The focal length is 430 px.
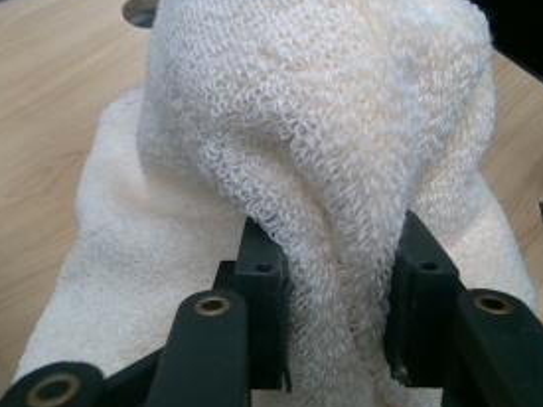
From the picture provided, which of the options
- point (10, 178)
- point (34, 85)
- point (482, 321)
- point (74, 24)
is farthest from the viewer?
point (74, 24)

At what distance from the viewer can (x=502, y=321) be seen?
6.5 centimetres

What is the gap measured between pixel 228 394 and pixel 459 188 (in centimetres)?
7.8

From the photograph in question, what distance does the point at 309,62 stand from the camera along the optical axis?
0.075m

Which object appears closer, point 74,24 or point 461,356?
point 461,356

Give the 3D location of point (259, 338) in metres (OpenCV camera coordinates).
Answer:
(-0.002, 0.025, 0.078)

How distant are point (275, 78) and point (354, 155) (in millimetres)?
19

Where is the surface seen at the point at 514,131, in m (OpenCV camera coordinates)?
(0.224, -0.067, 0.389)

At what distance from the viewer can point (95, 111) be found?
1.152ft

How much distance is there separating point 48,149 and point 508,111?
1.322ft

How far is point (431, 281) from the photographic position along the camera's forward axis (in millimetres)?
73

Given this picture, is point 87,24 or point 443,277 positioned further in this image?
point 87,24

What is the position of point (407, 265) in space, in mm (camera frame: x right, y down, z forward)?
(25, 11, 76)

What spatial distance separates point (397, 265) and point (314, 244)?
1.6 cm

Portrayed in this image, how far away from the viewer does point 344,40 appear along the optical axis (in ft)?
0.248

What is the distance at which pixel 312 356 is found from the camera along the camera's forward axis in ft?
0.275

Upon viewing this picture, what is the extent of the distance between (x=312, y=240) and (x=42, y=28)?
1.335 ft

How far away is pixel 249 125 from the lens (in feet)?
0.253

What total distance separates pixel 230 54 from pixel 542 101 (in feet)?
1.438

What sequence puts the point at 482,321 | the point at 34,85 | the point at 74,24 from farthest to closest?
the point at 74,24, the point at 34,85, the point at 482,321

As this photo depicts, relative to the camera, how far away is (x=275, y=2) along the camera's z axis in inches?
2.99

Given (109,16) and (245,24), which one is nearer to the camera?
(245,24)

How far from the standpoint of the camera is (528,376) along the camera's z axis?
0.174 feet
